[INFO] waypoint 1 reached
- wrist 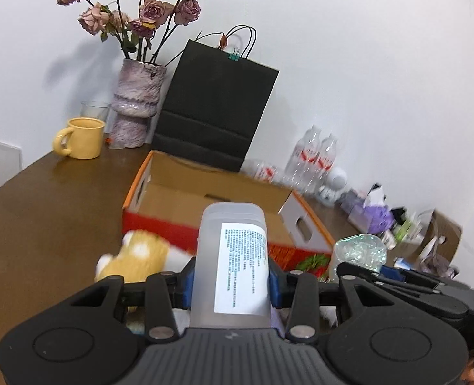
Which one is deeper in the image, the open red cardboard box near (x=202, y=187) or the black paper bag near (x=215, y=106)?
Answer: black paper bag
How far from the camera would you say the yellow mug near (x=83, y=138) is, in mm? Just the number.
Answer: 448
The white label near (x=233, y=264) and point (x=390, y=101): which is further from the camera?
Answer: point (x=390, y=101)
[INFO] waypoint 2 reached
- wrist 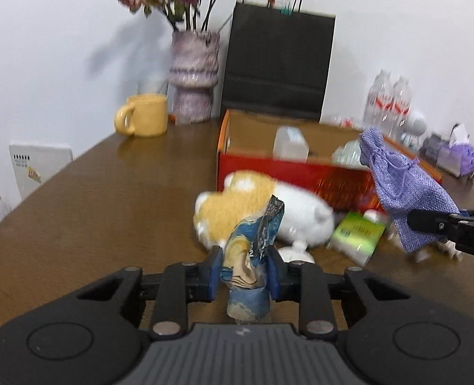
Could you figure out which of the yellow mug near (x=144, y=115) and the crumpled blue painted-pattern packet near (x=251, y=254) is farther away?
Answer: yellow mug
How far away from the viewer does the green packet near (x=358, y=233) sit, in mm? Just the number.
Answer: 260
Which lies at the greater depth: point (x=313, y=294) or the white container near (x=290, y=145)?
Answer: white container near (x=290, y=145)
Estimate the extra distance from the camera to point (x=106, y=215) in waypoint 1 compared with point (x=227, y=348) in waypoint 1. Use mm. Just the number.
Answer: 295
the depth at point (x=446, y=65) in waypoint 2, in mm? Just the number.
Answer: 593
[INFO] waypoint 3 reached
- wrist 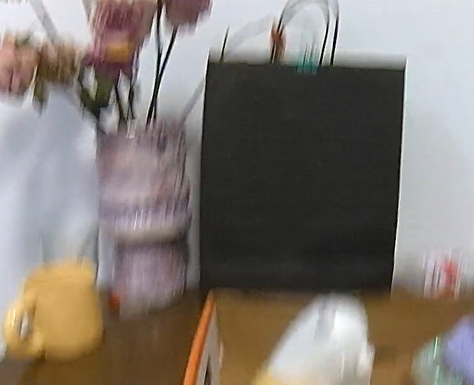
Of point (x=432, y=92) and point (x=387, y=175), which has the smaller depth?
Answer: point (x=387, y=175)
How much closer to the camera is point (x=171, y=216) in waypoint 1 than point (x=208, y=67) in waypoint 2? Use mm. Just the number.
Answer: 184
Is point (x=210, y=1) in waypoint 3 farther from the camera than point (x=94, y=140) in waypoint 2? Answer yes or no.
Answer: no
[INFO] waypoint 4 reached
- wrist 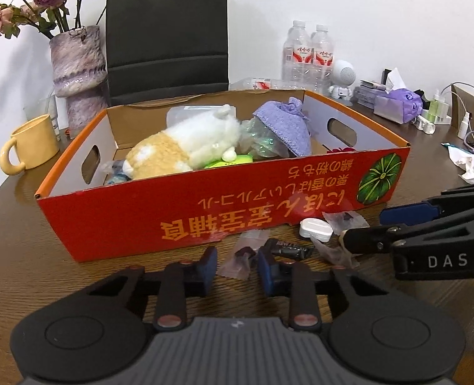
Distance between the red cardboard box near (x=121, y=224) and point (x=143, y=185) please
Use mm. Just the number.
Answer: 38
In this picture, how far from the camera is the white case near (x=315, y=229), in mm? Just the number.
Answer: 177
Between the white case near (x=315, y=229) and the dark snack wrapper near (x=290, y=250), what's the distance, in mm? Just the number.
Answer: 34
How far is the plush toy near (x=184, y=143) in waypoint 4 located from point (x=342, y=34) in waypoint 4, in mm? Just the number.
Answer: 646
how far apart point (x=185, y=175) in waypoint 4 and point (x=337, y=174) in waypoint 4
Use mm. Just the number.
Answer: 116
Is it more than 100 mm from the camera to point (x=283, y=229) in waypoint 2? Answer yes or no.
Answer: yes
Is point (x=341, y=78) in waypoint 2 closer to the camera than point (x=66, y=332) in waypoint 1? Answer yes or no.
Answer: no
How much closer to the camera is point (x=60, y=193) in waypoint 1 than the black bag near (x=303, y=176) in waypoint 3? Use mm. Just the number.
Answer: 245
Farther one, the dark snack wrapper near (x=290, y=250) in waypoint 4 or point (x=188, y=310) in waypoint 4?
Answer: dark snack wrapper near (x=290, y=250) in waypoint 4
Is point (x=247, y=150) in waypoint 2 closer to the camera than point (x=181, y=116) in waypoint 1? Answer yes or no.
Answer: yes
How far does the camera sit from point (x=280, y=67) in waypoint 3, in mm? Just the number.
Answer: 584
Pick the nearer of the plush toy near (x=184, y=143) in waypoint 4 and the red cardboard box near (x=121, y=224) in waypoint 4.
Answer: red cardboard box
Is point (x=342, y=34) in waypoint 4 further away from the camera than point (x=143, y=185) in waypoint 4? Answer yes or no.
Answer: yes
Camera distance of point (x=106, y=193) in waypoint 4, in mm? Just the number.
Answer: 129
